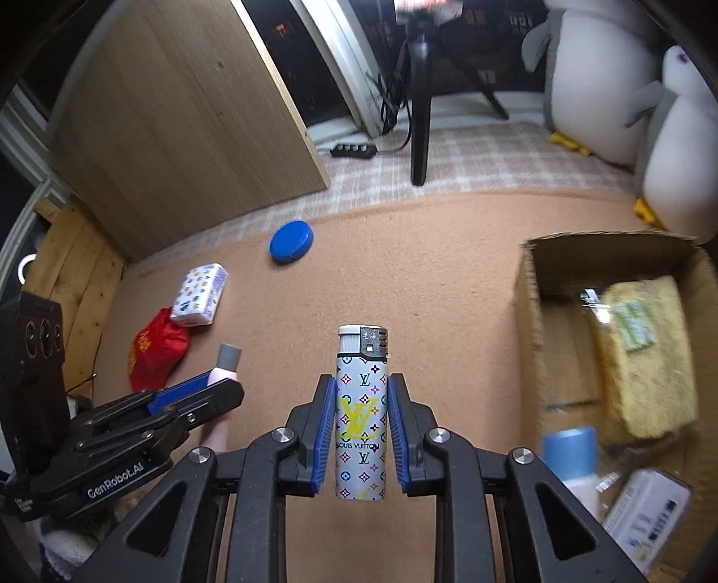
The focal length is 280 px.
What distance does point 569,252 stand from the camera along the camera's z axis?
13.1cm

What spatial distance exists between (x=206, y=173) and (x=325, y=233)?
21.2 centimetres

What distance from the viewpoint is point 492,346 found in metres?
0.177

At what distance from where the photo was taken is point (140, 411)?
0.132 metres

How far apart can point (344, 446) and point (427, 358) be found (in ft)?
0.330

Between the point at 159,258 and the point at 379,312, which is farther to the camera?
the point at 159,258

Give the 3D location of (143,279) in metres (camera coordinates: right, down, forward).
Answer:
(-0.452, -0.065, 0.446)

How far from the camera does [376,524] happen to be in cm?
15.1

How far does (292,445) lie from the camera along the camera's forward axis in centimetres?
7.5

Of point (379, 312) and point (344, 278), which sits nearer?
point (379, 312)

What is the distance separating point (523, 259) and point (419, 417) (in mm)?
104

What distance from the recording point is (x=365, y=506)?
0.524 ft

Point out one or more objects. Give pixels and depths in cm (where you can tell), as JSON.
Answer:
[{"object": "white patterned lighter", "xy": [361, 416], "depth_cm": 11.3}, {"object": "wooden panel", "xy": [188, 129], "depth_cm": 25.0}, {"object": "power strip", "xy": [354, 150], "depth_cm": 32.4}, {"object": "open cardboard box", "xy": [533, 278]}, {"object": "yellow sponge", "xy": [646, 353]}, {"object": "blue-capped bottle", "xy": [569, 457], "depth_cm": 10.1}]

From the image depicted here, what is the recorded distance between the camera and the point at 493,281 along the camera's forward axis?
0.196 metres

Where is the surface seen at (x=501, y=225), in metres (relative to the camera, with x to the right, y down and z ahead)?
(0.124, -0.075, 0.212)

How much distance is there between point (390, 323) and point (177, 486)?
18.2 cm

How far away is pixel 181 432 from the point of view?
0.358 ft
